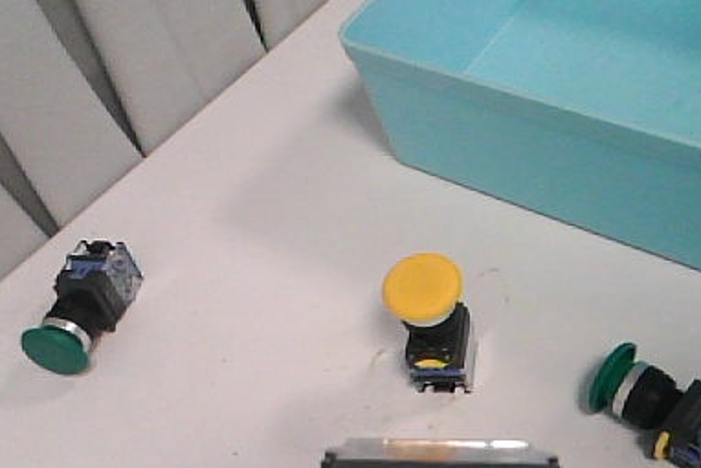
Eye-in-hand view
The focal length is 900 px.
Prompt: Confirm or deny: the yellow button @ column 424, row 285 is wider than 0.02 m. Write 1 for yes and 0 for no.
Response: 1

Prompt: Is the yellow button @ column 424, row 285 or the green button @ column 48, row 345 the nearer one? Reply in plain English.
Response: In the comparison between the yellow button @ column 424, row 285 and the green button @ column 48, row 345, the closer to the camera is the yellow button.

